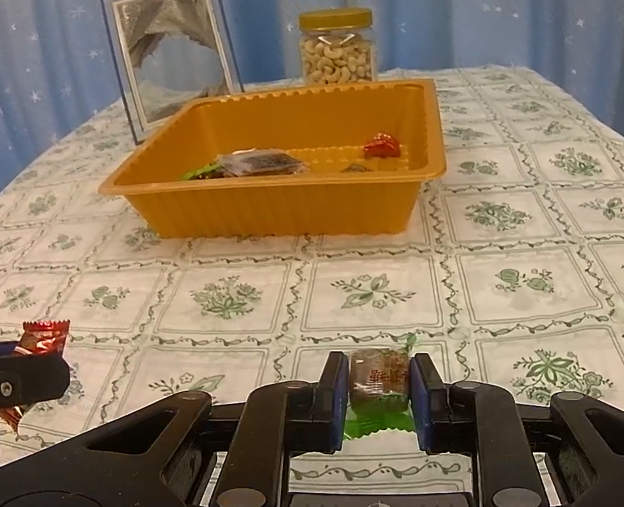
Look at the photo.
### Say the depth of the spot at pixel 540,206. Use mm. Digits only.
353

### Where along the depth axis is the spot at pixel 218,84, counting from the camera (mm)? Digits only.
628

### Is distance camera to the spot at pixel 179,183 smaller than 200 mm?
no

